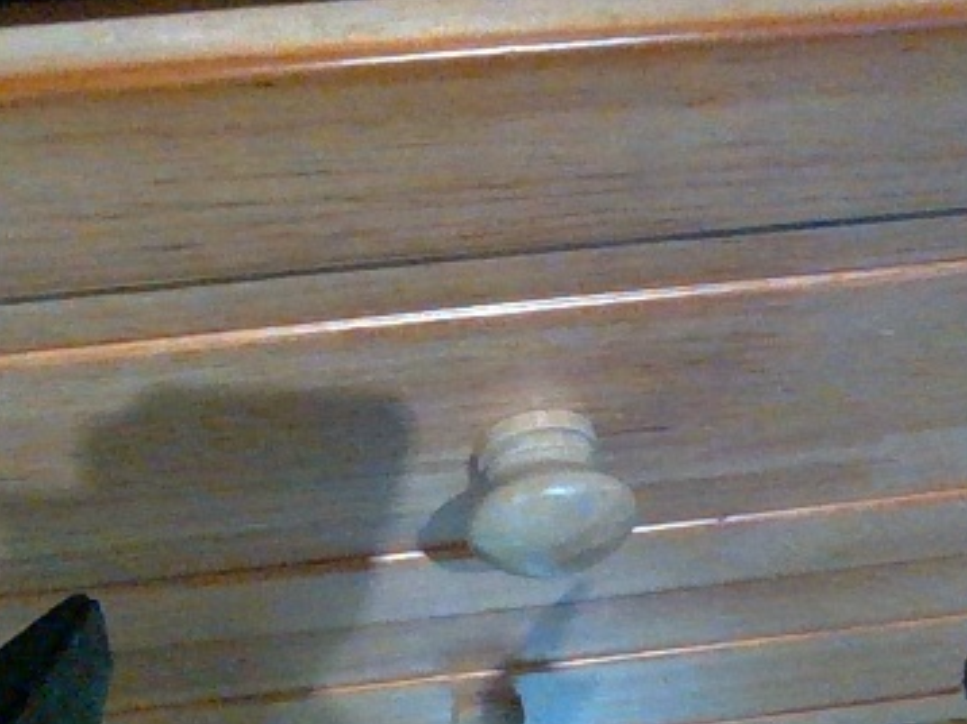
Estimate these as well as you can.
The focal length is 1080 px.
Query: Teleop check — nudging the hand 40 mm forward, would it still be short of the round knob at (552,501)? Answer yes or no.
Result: No.
